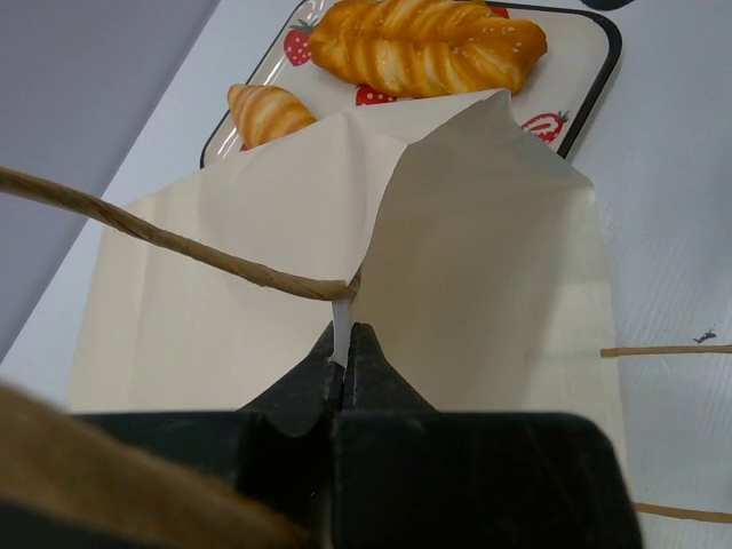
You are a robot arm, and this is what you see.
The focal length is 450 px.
Which is further off, the spot at pixel <659, 456> or the spot at pixel <692, 144>?
Answer:
The spot at pixel <692, 144>
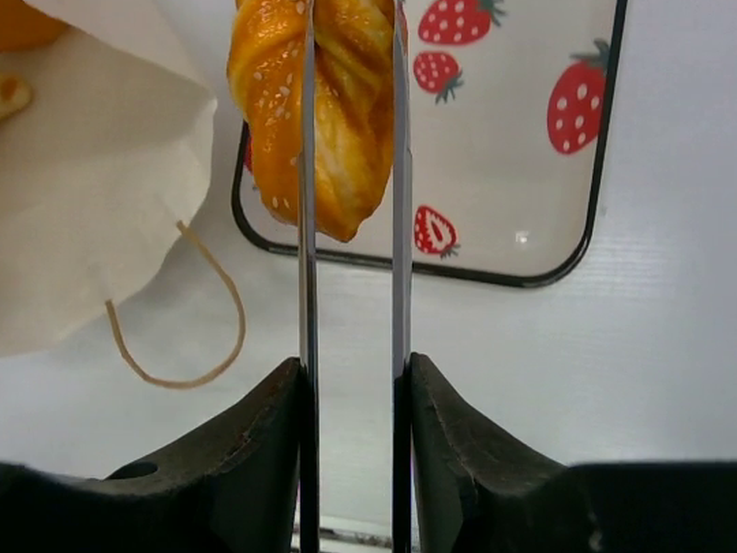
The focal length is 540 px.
Which is further off, the spot at pixel <678, 41> or the spot at pixel <264, 105>?
Answer:
The spot at pixel <678, 41>
